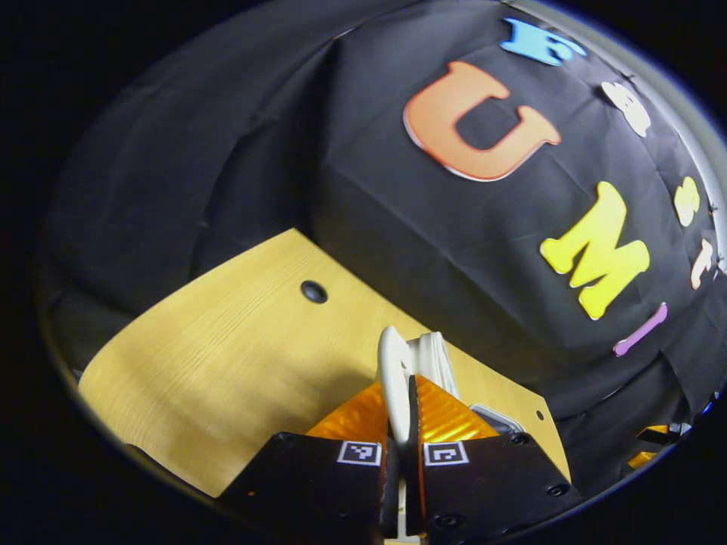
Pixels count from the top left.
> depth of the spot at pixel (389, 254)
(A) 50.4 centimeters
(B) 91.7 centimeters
(A)
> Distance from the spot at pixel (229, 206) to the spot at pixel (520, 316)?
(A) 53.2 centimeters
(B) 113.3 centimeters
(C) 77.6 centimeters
(C)
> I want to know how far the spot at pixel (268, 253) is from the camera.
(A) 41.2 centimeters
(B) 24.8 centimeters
(A)
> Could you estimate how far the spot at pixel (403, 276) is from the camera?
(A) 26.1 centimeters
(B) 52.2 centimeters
(B)
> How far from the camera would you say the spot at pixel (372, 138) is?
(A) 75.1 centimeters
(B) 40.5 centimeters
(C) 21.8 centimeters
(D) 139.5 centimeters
(B)
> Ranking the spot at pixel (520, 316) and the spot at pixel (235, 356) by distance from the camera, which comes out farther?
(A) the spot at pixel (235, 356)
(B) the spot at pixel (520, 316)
(B)
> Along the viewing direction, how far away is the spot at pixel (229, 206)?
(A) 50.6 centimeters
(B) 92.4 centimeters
(A)
